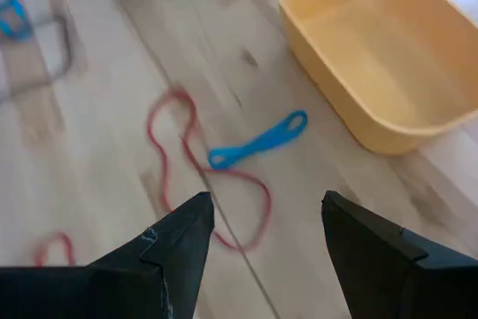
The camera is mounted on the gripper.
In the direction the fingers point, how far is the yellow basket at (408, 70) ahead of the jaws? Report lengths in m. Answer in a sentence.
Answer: The gripper's remaining advance to be level with the yellow basket at (408, 70) is 0.130 m.
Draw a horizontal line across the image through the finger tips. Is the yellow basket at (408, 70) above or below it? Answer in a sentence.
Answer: In the image, the yellow basket at (408, 70) is above the finger tips.
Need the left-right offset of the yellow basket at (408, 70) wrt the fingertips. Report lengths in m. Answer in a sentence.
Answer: Measured sideways from the fingers, the position of the yellow basket at (408, 70) is 0.113 m right.
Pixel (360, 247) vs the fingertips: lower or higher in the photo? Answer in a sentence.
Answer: Pixel (360, 247) is lower in the photo.
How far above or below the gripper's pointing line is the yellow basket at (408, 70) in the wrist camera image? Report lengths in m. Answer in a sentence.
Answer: In the gripper's own frame, the yellow basket at (408, 70)'s up/down displacement from the approach line is 0.041 m up.
